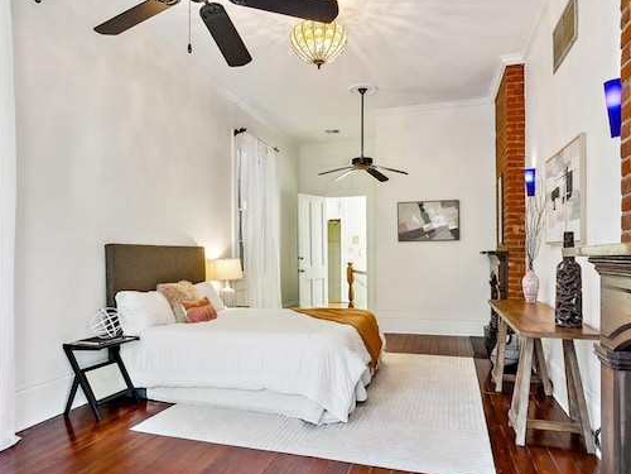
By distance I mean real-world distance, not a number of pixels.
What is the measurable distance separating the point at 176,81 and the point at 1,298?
111 inches

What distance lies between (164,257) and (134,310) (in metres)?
0.82

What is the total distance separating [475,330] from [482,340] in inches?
14.5

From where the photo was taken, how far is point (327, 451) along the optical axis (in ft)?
8.21

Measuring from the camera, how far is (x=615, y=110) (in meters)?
2.09

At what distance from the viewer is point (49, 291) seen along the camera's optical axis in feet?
10.0

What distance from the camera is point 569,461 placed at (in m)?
2.35

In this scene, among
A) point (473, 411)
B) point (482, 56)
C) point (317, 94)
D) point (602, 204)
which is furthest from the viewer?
point (317, 94)

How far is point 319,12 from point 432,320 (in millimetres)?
4807

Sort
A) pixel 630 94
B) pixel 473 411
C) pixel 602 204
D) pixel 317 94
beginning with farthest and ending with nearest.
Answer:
pixel 317 94 → pixel 473 411 → pixel 602 204 → pixel 630 94

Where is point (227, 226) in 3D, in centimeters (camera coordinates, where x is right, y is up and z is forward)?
(-111, 12, 558)

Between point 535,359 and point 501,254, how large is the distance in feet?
5.12

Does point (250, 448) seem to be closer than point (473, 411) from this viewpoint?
Yes

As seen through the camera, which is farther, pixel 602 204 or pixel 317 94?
pixel 317 94

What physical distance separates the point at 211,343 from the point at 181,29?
9.35ft

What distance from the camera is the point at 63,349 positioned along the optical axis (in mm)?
3107

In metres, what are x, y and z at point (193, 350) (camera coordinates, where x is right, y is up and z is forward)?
(-0.90, -0.84, 3.24)

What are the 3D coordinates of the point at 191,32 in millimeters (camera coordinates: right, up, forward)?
(-1142, 1877, 4097)

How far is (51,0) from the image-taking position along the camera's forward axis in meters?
3.14

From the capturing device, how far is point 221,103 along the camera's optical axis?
18.1 feet

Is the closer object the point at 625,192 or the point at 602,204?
the point at 625,192

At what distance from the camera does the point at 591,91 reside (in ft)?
8.81

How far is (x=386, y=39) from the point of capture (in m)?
4.20
